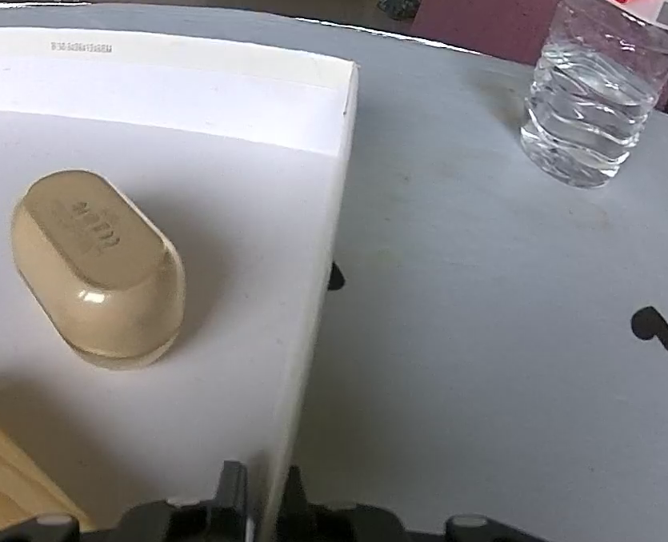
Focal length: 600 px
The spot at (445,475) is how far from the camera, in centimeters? Maybe 17.3 cm.
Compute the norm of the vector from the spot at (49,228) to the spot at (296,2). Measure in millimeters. About 2415 mm apart.
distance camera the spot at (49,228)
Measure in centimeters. 16.4 cm, roughly.
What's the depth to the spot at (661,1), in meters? 0.215 m from the camera.
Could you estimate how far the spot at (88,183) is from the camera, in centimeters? It's 18.0 cm away.
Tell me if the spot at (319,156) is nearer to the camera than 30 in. Yes.
